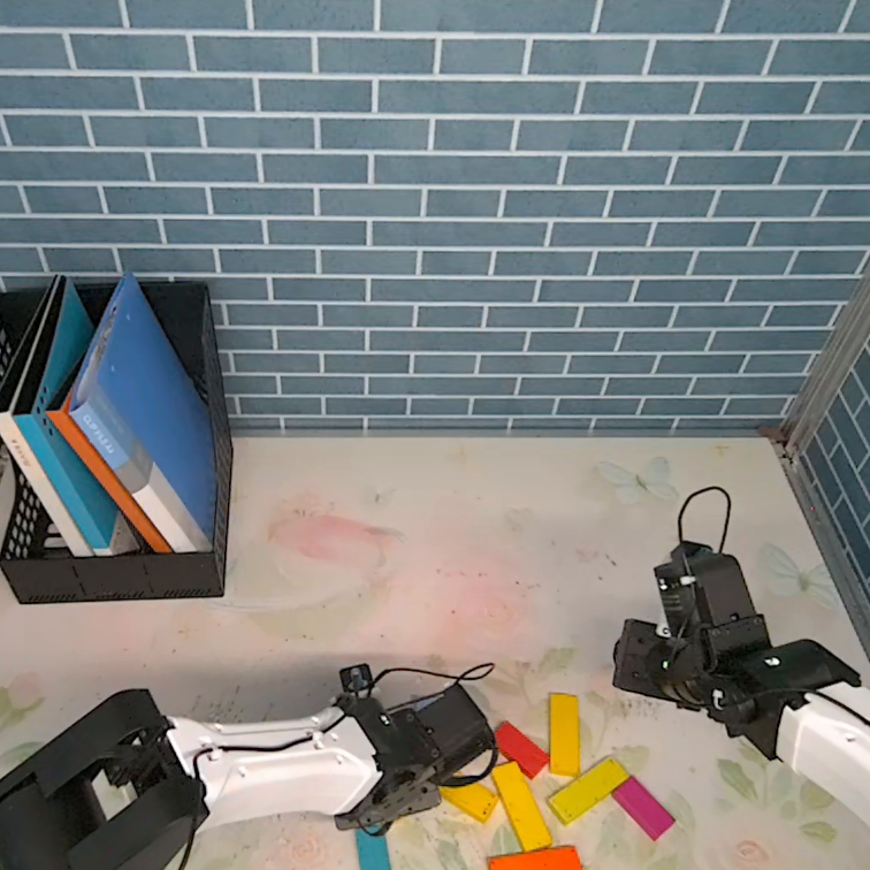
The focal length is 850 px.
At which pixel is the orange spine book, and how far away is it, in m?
(128, 509), 0.944 m
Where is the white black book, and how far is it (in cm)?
(58, 513), 93.3 cm
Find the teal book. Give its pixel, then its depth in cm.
(70, 482), 89.3 cm
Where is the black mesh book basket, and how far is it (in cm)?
(45, 565), 99.6 cm
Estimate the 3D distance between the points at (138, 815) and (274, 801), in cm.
11.8
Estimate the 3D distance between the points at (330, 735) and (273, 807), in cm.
6.5
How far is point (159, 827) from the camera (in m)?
0.453
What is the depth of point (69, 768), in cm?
48.8
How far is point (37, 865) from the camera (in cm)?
46.6
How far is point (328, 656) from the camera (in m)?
1.005
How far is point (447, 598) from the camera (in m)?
1.070
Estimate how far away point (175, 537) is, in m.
0.984
